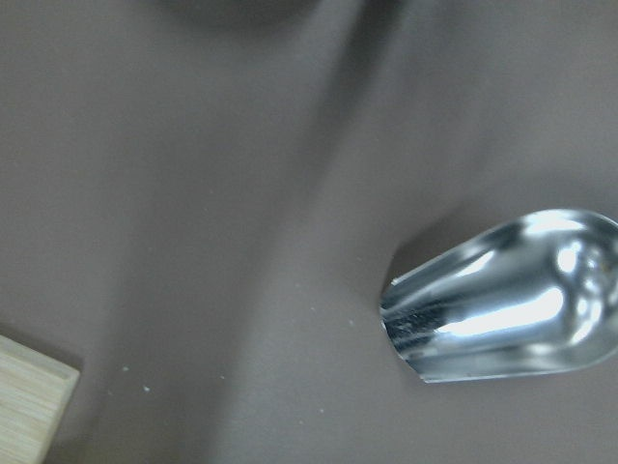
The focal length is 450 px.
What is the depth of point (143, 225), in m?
0.29
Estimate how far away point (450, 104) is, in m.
0.28
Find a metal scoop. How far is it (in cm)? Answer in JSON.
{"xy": [502, 309], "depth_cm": 27.4}
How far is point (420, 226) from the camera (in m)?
0.29
